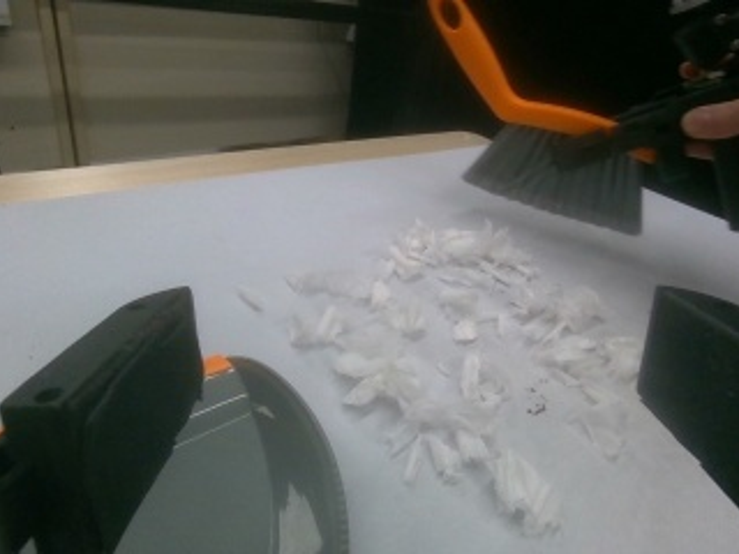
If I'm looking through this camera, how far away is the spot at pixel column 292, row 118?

170.5 cm

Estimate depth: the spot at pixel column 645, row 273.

39.8 cm

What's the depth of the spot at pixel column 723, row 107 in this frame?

30.5 cm

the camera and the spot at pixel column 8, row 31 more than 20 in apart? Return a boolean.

True

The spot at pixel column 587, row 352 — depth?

29.4 cm

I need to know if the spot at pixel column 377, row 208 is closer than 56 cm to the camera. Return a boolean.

True

